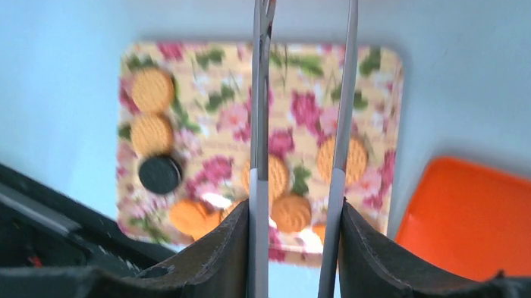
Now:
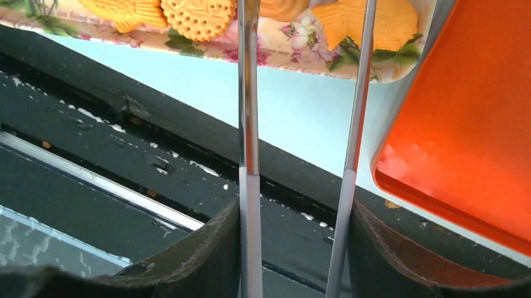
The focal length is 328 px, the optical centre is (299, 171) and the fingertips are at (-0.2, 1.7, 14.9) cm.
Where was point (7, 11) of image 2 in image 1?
[131, 227]
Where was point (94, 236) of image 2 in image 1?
out of view
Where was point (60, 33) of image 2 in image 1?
[160, 241]
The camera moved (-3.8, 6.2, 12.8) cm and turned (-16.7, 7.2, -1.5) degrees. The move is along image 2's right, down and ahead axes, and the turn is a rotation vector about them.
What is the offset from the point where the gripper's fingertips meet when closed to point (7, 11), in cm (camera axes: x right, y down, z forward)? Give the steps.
Match in image 1: (131, 227)
Lens distortion: small
Corrected for the turn = (131, 227) rotated by (16.7, -7.2, 1.5) degrees = (76, 126)
Parallax in y = 126 - 11 = 115 px
Pixels from centre = 126 - 171 = -45 px
Depth = (focal length × move down - pixels from centre × move ahead) / parallax = (328 × 6.2 - (-45) × 12.8) / 115 = (2033.6 - (-576)) / 115 = 2609.6 / 115 = 22.7 cm
Right of the camera ≈ -20.4 cm
Down from the camera ≈ -11.2 cm
Offset = (right, down, depth) - fingertips = (-20.4, -11.2, 22.7) - (-0.2, 1.7, 14.9) = (-20.2, -12.9, 7.8) cm
Would the fingertips close on that exact spot? no
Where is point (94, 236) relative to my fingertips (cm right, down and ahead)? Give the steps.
Match in image 1: out of view, so can't triangulate
Depth ≈ 28.6 cm
Right of the camera ≈ -18.1 cm
Down from the camera ≈ 5.7 cm
Offset = (right, down, depth) - fingertips = (-18.1, 5.7, 28.6) - (-0.2, 1.7, 14.9) = (-17.9, 4.0, 13.7) cm
Would the fingertips close on that exact spot? no
